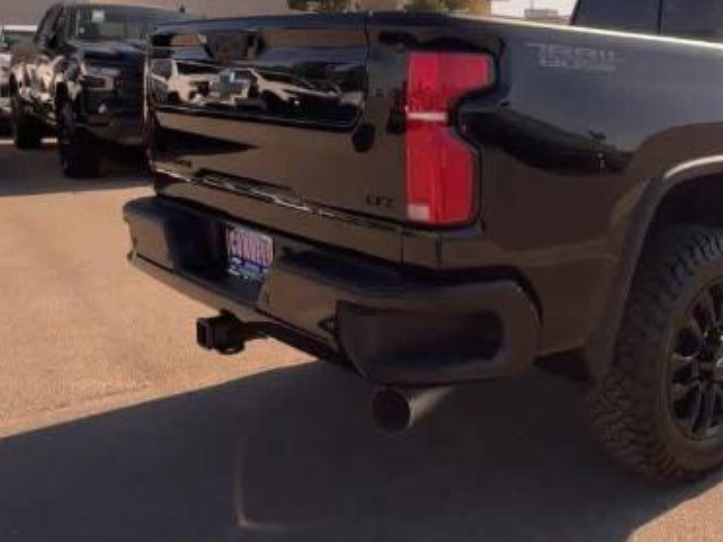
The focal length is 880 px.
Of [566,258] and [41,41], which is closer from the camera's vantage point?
[566,258]

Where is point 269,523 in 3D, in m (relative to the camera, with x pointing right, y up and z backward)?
(-0.24, -0.75, -2.97)

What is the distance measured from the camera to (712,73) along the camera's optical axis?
8.70ft

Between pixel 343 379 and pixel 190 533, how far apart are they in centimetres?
126

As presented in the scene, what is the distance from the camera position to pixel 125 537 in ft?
9.74

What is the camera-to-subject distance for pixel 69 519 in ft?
10.2

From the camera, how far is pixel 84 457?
3.53m

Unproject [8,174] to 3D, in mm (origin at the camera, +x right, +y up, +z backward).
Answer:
(-3425, 1057, -10294)

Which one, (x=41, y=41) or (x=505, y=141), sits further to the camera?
(x=41, y=41)

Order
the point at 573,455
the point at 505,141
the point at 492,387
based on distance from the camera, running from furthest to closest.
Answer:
the point at 492,387, the point at 573,455, the point at 505,141

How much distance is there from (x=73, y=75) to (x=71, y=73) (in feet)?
0.17

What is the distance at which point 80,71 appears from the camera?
9.10 m

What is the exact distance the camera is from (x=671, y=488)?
2897 millimetres

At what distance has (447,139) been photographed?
7.32 feet

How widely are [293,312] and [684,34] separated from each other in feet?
8.01

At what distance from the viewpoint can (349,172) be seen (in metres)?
2.47

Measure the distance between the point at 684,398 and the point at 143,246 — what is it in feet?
6.59

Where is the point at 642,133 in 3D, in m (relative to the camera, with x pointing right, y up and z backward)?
(0.82, 0.40, -2.48)

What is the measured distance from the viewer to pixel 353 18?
8.16ft

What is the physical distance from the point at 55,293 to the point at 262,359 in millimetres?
1700

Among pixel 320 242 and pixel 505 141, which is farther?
pixel 320 242

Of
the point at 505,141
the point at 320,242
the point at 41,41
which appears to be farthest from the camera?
the point at 41,41

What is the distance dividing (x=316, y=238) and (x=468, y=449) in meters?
1.12
